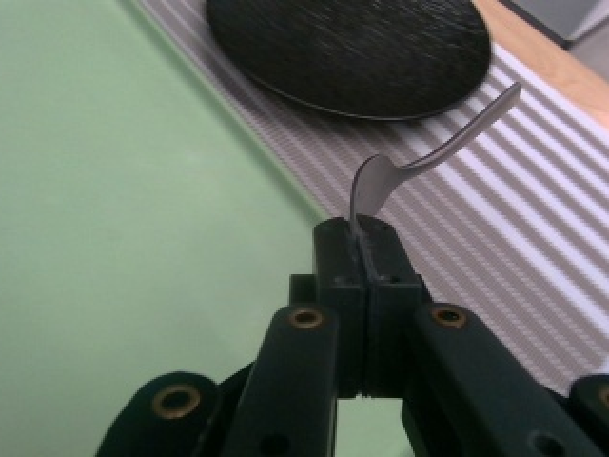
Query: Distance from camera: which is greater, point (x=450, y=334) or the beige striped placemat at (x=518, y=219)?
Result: That would be the beige striped placemat at (x=518, y=219).
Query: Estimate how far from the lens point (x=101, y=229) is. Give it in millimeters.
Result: Somewhere near 205 mm.
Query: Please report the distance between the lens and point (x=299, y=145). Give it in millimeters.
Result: I'd say 250 mm.
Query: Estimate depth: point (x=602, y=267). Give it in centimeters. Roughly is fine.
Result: The camera is 24 cm from point (x=602, y=267).
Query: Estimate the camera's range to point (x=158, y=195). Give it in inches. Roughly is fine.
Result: That's 9 in.
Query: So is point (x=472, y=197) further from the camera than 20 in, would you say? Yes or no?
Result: no
